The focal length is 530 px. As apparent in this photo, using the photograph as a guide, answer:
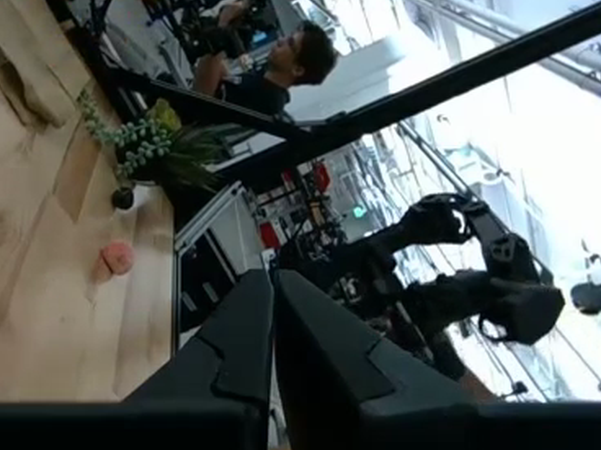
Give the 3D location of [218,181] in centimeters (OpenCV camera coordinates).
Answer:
(-12.8, -6.7, 80.0)

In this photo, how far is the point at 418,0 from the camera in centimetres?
434.5

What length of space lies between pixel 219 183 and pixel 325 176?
3.657 m

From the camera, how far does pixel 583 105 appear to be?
11.099 ft

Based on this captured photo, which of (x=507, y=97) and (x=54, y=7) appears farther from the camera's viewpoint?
(x=507, y=97)

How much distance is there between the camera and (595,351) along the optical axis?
13.221 ft

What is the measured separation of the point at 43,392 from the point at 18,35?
1.159 feet

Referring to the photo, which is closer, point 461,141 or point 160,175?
point 160,175

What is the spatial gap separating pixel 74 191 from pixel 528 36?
0.652m

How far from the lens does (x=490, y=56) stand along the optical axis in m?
0.777

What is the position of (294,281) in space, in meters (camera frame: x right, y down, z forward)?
(-0.001, 0.010, 0.100)

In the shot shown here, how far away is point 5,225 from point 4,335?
8.4 cm

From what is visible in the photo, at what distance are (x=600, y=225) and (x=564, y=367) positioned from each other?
120.5cm

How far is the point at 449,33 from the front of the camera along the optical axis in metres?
4.267

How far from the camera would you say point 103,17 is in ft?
2.203

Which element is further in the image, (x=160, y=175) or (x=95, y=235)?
(x=160, y=175)

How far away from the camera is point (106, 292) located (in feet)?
1.537

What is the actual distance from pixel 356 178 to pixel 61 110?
4225 mm

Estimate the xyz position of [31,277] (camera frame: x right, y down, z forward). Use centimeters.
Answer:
(-19.3, 3.8, 36.0)

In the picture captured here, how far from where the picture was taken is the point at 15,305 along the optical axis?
0.330 meters

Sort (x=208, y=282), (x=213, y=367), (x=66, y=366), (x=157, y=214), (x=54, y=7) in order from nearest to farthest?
(x=213, y=367)
(x=66, y=366)
(x=54, y=7)
(x=157, y=214)
(x=208, y=282)

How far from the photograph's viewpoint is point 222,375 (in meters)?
0.063

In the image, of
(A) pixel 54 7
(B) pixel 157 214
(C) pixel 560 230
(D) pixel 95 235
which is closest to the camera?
(D) pixel 95 235
